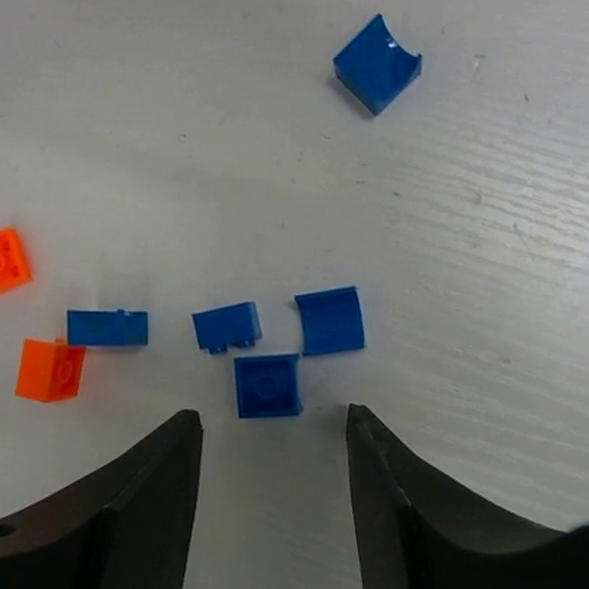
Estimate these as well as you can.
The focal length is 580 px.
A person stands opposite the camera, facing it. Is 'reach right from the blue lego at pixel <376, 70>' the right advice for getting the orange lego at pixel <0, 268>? Yes
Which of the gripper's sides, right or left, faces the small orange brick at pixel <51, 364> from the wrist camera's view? Left
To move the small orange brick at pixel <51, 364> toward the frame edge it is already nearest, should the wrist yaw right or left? Right
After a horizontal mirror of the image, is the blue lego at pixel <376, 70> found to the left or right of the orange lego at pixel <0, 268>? Left
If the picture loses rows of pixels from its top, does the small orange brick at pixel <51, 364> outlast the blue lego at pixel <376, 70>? Yes
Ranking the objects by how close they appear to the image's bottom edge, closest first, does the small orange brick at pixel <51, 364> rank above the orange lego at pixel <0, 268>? Yes
